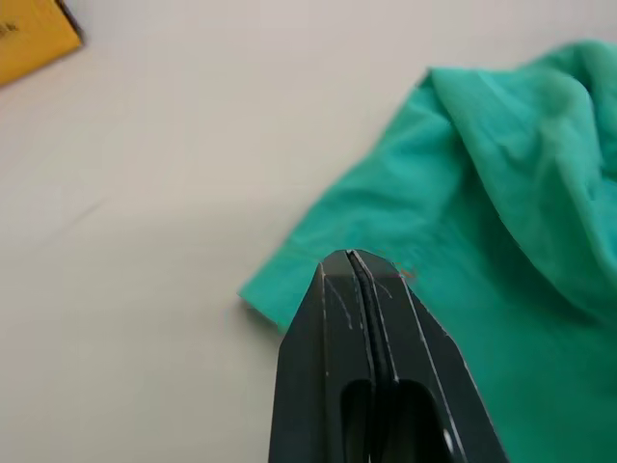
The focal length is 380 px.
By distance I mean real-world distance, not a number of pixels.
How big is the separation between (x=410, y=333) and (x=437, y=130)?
133 millimetres

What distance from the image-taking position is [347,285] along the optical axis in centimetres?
7.2

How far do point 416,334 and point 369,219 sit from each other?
9.8 cm

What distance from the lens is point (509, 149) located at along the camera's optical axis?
15.6 centimetres

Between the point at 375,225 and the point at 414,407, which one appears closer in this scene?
the point at 414,407

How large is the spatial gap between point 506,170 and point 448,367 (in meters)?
0.12

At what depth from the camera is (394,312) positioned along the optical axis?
0.07 metres

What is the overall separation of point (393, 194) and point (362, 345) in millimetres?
108

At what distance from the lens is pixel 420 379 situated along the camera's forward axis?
0.06 meters

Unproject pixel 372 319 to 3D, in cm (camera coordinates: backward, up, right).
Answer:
(-6.6, -1.5, 1.1)

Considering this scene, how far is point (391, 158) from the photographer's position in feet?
0.55

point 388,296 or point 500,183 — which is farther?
point 500,183

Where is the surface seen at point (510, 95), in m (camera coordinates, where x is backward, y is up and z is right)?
(-0.175, 0.063, 0.094)

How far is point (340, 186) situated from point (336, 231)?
0.02 m

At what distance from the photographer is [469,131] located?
166 millimetres

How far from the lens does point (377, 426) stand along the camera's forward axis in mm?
62

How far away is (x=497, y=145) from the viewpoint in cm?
15.9

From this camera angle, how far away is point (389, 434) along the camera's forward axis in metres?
0.06

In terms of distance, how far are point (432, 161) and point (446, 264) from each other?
48 mm

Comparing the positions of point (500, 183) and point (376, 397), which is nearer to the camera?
point (376, 397)

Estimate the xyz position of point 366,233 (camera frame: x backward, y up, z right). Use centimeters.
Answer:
(-15.6, -0.1, 2.4)
